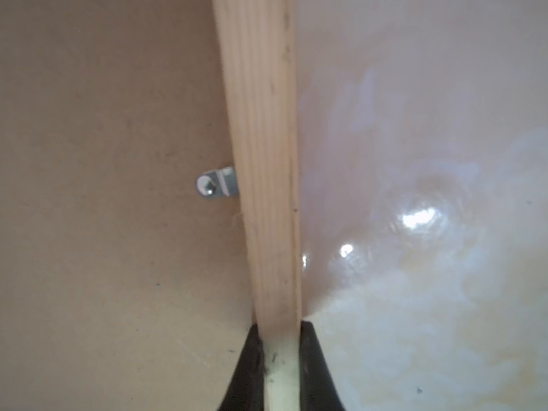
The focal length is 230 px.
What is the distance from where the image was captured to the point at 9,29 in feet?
0.23

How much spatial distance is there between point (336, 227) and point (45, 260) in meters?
0.13

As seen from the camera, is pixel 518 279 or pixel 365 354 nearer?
pixel 518 279

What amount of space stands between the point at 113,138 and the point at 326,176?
7.1 cm

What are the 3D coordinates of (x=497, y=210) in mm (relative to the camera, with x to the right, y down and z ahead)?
(69, 2, 69)

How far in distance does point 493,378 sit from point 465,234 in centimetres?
7.7

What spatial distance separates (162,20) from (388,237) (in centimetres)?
9.0

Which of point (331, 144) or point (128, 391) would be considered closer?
point (331, 144)

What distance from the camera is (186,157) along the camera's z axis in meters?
0.08

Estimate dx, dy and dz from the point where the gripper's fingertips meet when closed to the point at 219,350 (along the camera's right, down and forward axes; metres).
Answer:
(-0.029, 0.019, 0.024)

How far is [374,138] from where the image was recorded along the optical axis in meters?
0.07

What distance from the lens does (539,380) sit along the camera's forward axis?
0.314ft

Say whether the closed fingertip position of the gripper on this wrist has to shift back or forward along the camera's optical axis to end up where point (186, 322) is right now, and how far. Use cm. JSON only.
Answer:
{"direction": "forward", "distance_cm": 1.8}

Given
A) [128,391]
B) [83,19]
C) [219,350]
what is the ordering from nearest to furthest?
1. [83,19]
2. [219,350]
3. [128,391]

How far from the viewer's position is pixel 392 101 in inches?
2.42

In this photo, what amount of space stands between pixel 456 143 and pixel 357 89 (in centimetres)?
3.1

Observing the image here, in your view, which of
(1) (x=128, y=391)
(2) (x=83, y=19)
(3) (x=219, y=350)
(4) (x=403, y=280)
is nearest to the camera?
(2) (x=83, y=19)

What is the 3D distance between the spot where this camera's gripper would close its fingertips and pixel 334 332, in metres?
0.03

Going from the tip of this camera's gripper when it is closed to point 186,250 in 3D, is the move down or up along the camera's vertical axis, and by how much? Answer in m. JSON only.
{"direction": "up", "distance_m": 0.034}

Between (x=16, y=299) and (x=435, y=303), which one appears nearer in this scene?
(x=435, y=303)

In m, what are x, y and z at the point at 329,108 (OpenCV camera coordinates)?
(0.016, -0.025, 0.065)

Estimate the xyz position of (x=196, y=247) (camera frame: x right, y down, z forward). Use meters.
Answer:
(-0.031, 0.016, 0.092)

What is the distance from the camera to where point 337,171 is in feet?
0.23

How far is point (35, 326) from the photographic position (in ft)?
0.44

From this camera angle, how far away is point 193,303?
10.6 centimetres

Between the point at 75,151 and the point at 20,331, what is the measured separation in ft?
0.43

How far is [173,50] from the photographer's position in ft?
0.21
